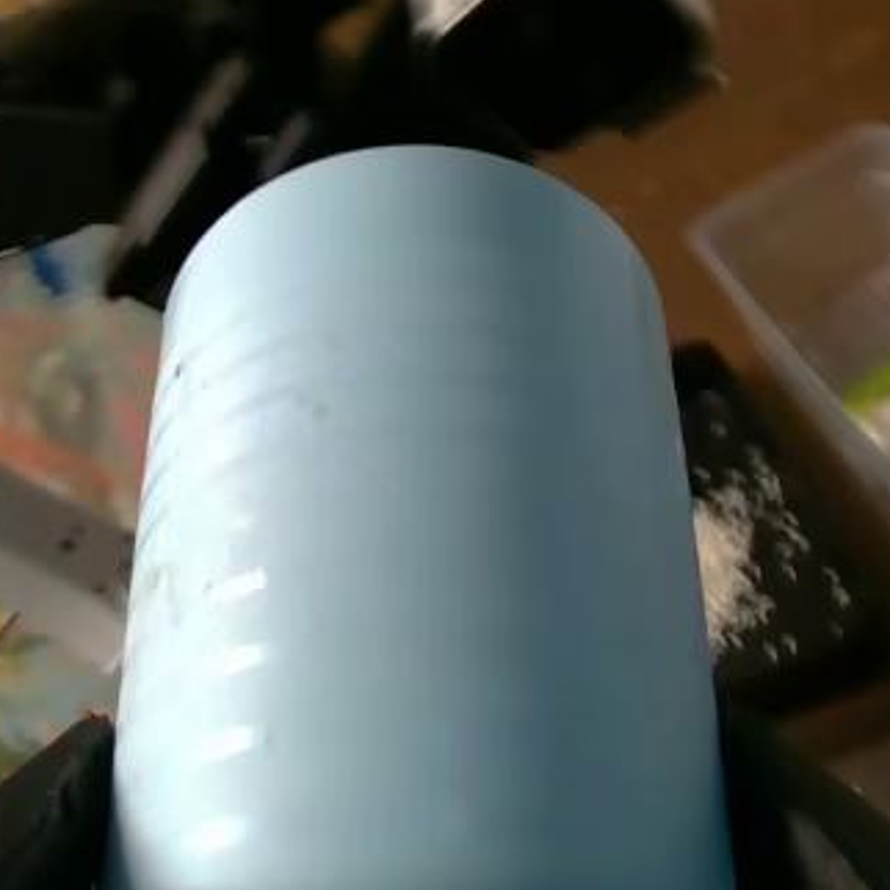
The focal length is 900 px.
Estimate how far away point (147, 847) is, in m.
0.073
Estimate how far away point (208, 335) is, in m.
0.095
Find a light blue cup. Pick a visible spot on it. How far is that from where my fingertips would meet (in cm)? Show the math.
Where the fingertips would meet: pixel (390, 791), depth ≈ 9.5 cm
Light blue cup: pixel (421, 758), depth ≈ 6.7 cm
Ahead = object depth - fingertip depth = 6.7 - 9.5 = -2.8 cm
Right of the fingertips ≈ 0.2 cm
Down from the fingertips ≈ -1.3 cm
Distance = sqrt(ahead^2 + right^2 + down^2) = sqrt((-2.8)^2 + 0.2^2 + (-1.3)^2) = 3.1 cm
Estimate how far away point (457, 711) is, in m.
0.069
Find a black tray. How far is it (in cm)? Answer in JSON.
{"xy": [802, 656], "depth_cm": 41.7}
